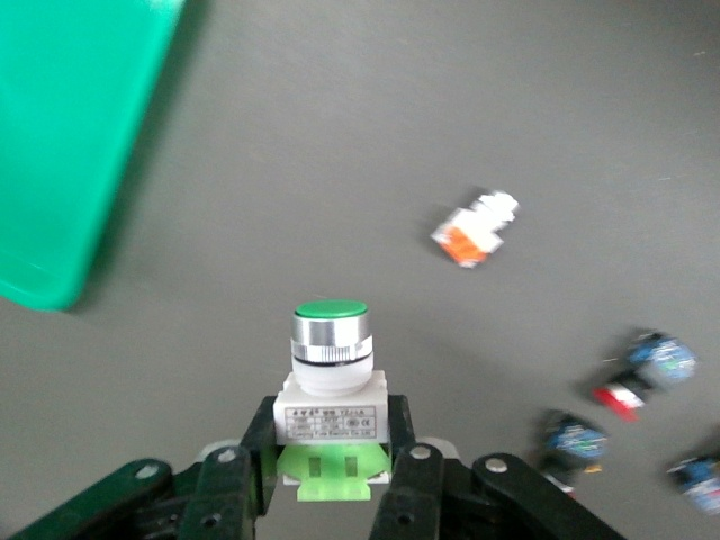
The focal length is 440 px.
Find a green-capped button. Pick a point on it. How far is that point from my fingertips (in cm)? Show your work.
Where the fingertips would meet: at (336, 439), depth ≈ 16.4 cm
Green-capped button: at (321, 308), depth ≈ 15.2 cm
Ahead = object depth - fingertip depth = 15.2 - 16.4 = -1.2 cm
Right of the fingertips ≈ -0.4 cm
Down from the fingertips ≈ -5.0 cm
Straight-line distance = √(ahead² + right² + down²) = √((-1.2)² + (-0.4)² + (-5.0)²) = 5.2 cm
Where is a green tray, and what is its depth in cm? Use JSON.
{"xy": [81, 61], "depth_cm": 35.7}
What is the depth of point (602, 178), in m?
0.361
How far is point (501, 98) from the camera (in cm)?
35.1
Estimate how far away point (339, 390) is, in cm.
14.1
